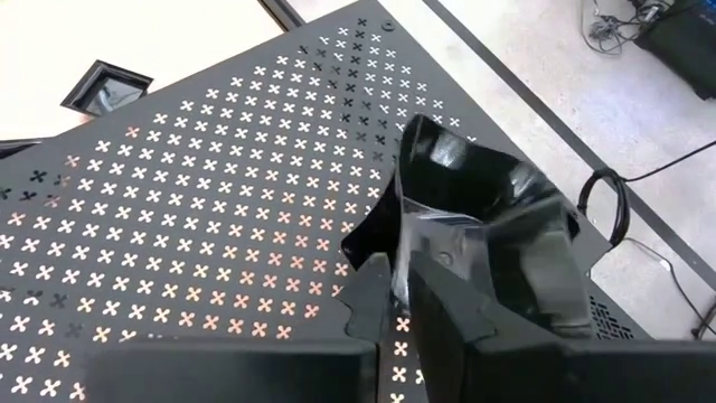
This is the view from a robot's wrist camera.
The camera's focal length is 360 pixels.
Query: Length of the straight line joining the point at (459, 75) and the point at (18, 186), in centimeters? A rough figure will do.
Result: About 171 cm
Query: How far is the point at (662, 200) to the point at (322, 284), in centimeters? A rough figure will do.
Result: About 193 cm
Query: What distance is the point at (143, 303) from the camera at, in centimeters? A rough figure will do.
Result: About 16 cm
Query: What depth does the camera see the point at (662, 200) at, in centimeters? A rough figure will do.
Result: About 157 cm
